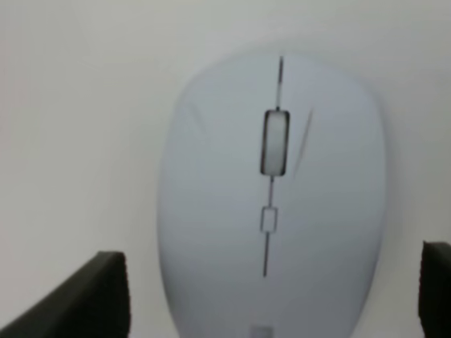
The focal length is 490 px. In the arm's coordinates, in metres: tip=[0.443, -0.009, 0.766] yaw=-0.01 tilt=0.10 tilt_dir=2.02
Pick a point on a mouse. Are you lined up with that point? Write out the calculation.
Mouse: pixel (271, 201)
Where the gripper would land: (268, 232)
Gap right in the picture ≈ 0.001 m
Gap up in the picture ≈ 0.009 m
Picture right, in the arm's axes = (cos(yaw), sin(yaw)) = (cos(-0.01), sin(-0.01)) = (1.000, -0.010)
Picture up, in the arm's axes = (-sin(yaw), cos(yaw)) = (0.010, 1.000)
Move = gap right * picture right + gap up * picture up = 0.001 * (1.000, -0.010) + 0.009 * (0.010, 1.000) = (0.001, 0.009) m
Goal = tip + move = (0.443, -0.009) + (0.001, 0.009) = (0.444, 0.000) m
Distance to move = sqrt(0.001^2 + 0.009^2) = 0.009 m
Lined up (within 0.02 m)? 0.009 < 0.02, so yes
